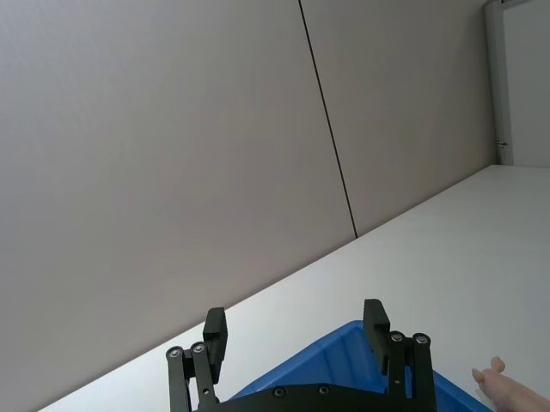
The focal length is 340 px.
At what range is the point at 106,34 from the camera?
1.430ft

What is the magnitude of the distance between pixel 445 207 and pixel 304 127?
0.35 meters

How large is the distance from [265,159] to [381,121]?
10.46 inches

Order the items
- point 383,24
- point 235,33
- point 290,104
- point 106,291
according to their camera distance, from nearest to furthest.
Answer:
point 106,291, point 235,33, point 290,104, point 383,24

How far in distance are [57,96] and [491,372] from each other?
55.3 centimetres

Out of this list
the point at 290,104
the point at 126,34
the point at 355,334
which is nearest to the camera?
the point at 355,334

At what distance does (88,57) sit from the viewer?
1.410 ft

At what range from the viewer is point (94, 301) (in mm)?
475

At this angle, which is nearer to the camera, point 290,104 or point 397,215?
point 290,104

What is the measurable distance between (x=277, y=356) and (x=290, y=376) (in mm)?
127

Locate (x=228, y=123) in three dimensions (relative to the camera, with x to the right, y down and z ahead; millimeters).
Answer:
(-75, -121, 529)

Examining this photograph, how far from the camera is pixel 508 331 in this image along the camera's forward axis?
1.198 feet

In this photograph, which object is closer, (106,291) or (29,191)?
(29,191)

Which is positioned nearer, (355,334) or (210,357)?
(210,357)

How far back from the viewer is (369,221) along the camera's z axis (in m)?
0.70

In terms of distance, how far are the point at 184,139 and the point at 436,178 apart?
57.1 cm

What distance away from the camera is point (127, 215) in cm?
48.1

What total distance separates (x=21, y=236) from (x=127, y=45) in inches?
11.14

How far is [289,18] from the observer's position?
21.64 inches

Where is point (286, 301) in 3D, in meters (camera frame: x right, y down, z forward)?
(0.016, 0.158, 0.530)

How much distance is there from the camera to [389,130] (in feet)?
2.24

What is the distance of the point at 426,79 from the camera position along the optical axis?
0.70 metres

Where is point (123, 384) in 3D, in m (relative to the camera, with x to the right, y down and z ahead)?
(-0.207, 0.249, 0.453)
